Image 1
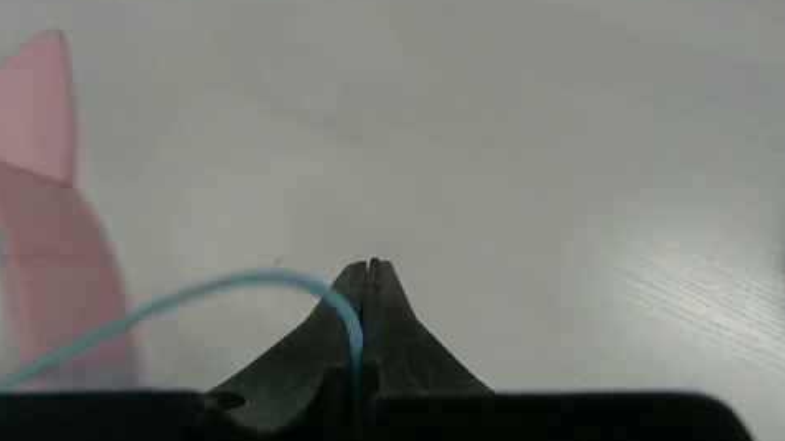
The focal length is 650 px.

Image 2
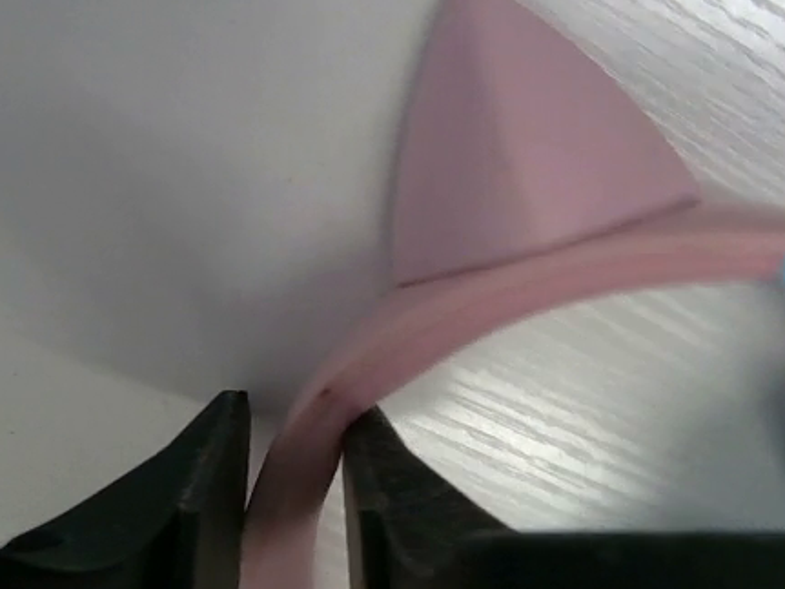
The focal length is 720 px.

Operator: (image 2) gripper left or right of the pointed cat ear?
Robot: left
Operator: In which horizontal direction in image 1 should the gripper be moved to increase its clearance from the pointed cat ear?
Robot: right
